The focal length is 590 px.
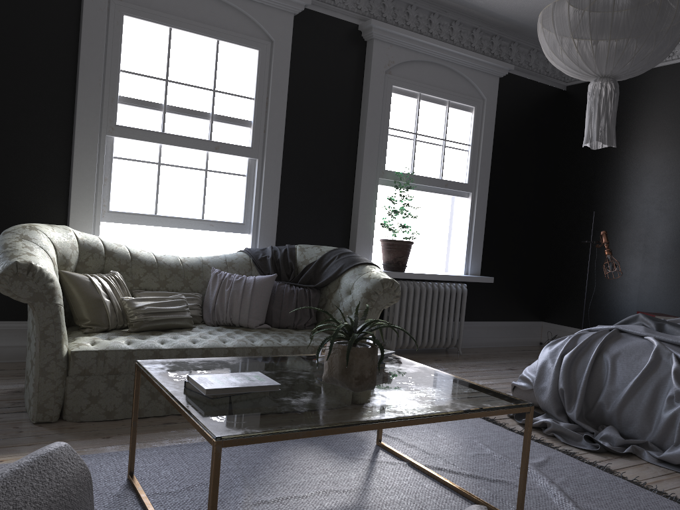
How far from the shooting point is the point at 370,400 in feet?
7.81

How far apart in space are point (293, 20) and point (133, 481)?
4.48m

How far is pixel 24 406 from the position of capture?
3671 mm

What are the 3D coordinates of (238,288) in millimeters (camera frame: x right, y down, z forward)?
(-797, 171, 4636)

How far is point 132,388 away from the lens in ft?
11.9

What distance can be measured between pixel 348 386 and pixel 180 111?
360cm

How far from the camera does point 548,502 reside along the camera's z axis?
114 inches

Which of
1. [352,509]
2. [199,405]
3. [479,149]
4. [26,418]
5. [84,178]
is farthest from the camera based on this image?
[479,149]

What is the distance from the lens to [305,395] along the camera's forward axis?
2.38 m

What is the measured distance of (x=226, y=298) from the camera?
4.60 metres

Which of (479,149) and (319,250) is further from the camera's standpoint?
(479,149)

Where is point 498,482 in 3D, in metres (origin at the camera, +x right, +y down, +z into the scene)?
(0.83, 1.13, 3.09)

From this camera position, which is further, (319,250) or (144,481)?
(319,250)

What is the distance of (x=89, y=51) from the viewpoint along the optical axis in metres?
4.73

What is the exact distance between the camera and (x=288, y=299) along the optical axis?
480cm

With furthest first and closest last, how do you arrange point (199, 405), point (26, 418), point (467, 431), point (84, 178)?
1. point (84, 178)
2. point (467, 431)
3. point (26, 418)
4. point (199, 405)

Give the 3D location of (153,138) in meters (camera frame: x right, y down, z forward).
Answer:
(-1.61, -1.11, 5.08)

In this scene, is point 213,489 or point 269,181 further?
point 269,181

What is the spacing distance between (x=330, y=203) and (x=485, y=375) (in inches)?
92.1

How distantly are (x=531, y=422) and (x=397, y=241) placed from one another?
3.83m

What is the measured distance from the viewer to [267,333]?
177 inches

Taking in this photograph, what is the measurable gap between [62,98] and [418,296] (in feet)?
12.8

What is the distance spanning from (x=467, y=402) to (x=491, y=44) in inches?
228
